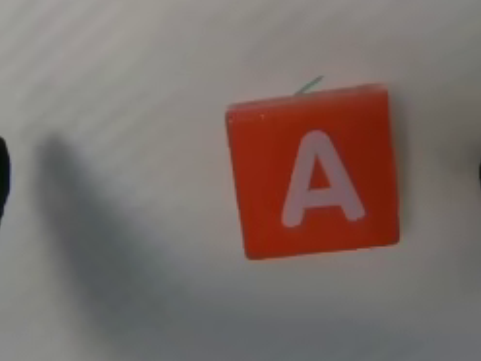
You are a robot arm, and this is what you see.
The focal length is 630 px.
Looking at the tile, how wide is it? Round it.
0.03 metres

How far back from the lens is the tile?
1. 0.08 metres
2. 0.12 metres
2. 0.12 metres

